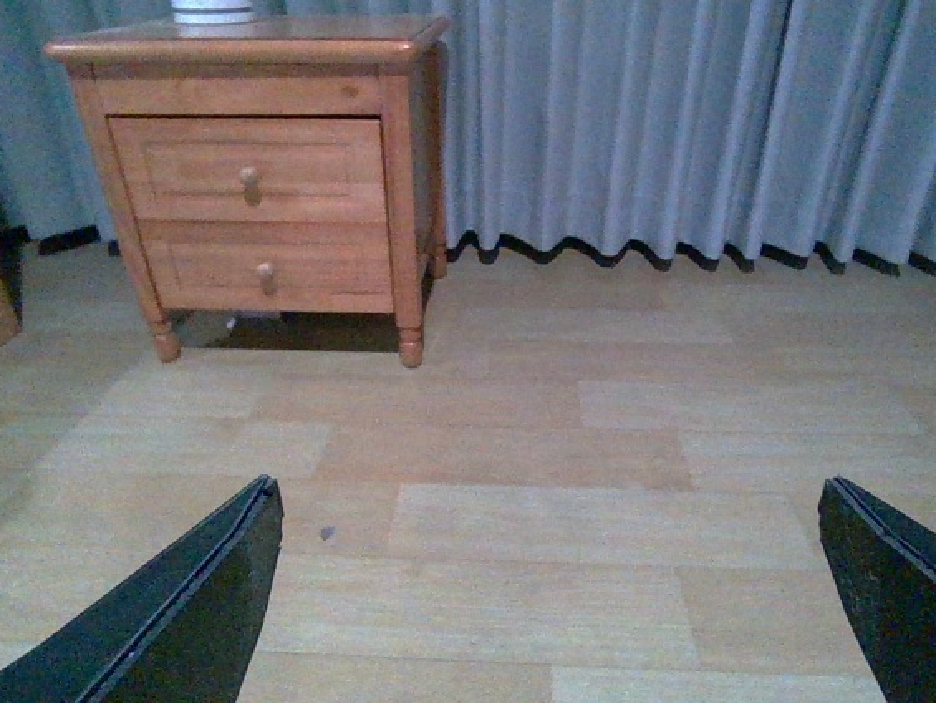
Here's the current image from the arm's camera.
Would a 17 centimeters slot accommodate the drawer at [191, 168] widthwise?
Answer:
yes
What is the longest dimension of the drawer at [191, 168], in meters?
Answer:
0.366 meters
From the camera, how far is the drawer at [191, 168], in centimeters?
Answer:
90.6 centimeters
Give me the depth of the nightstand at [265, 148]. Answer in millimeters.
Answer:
889 millimeters
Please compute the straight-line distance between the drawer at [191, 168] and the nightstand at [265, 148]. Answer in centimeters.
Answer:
11.3 centimeters
